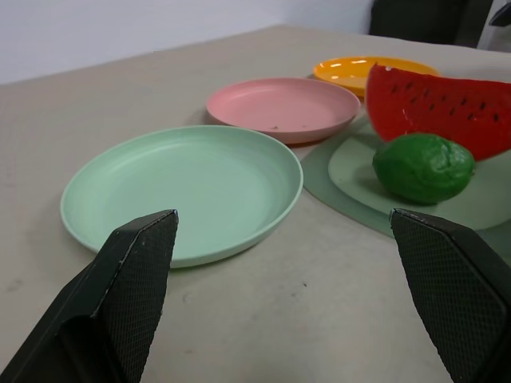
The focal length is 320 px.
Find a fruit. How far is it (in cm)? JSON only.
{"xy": [423, 167], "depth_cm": 22.2}
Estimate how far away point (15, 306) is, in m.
0.184
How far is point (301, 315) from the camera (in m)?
0.177
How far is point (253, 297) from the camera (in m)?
0.188
